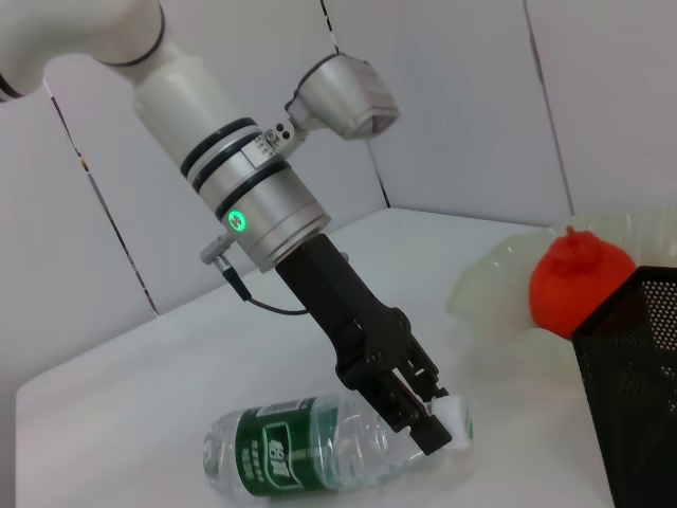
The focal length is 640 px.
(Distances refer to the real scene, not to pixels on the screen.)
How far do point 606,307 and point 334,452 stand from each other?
18.2cm

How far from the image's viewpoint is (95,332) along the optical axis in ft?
2.955

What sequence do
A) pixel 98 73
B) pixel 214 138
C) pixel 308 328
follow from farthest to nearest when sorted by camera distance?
pixel 98 73 > pixel 308 328 > pixel 214 138

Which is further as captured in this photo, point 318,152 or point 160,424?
point 318,152

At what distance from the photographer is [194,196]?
36.54 inches

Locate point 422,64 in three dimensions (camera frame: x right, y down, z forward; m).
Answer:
(0.097, -0.242, 0.812)

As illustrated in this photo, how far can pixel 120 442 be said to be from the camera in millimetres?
599

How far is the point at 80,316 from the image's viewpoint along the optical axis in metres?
0.888

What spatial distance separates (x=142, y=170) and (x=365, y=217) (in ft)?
1.168

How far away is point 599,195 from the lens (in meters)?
0.653

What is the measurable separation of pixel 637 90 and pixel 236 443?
0.444m

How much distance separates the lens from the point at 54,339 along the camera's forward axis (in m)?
0.878

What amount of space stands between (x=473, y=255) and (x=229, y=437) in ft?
1.331

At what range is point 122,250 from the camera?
898mm

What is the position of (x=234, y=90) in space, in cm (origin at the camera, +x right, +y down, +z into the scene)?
(-16.0, -23.7, 92.5)

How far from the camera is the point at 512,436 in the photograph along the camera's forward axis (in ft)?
1.377

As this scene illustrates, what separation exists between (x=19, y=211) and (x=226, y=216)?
57.0 cm

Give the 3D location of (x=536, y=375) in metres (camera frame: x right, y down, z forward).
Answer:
(0.141, 0.088, 0.475)

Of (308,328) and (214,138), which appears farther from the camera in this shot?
(308,328)

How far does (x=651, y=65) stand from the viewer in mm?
540

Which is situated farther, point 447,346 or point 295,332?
point 295,332

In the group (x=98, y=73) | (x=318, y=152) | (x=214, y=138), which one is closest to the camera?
(x=214, y=138)

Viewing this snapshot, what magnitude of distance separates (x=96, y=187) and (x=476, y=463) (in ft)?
2.175
